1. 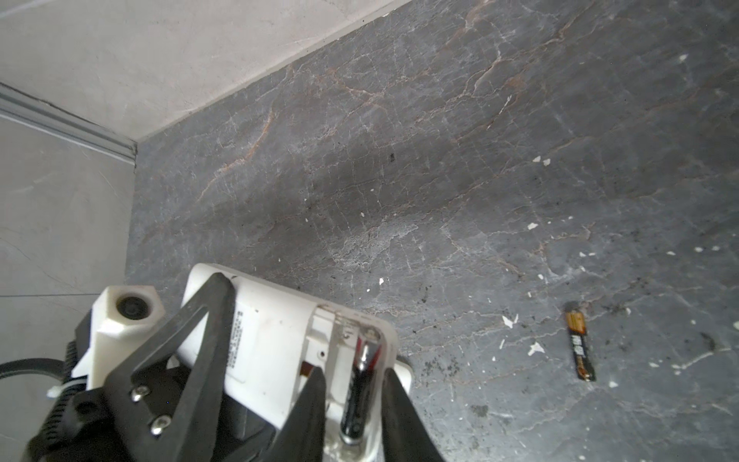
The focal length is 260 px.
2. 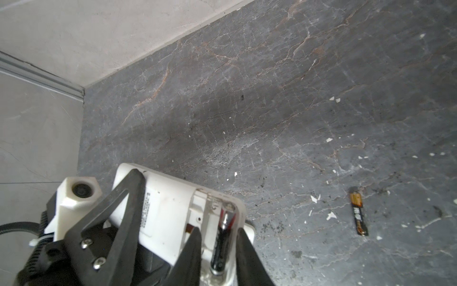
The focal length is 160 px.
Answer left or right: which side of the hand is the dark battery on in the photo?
right
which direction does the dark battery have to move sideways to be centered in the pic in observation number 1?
left
